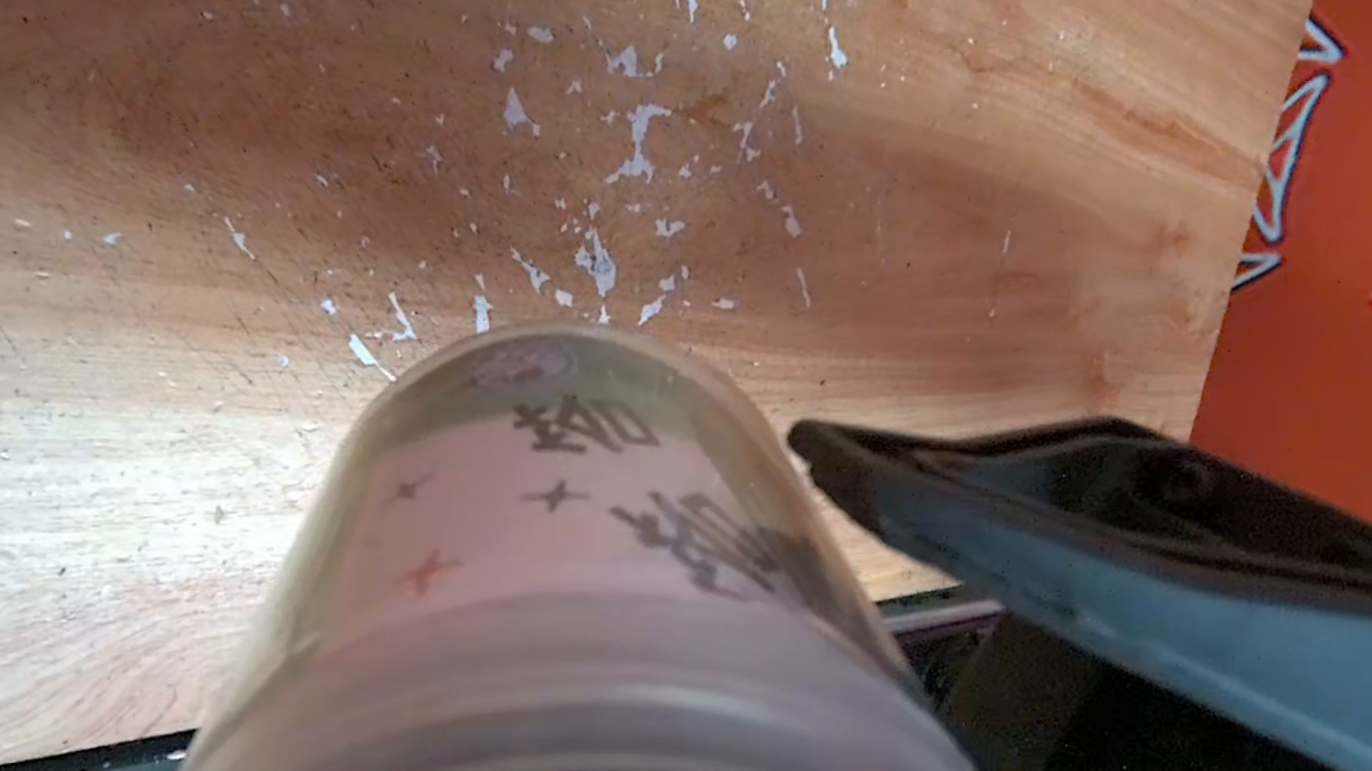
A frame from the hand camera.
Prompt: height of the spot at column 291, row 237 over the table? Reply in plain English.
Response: Relative to the table, the height of the spot at column 291, row 237 is 0.0 centimetres.

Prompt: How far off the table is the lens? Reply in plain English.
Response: The lens's height over the table is 25.8 centimetres.

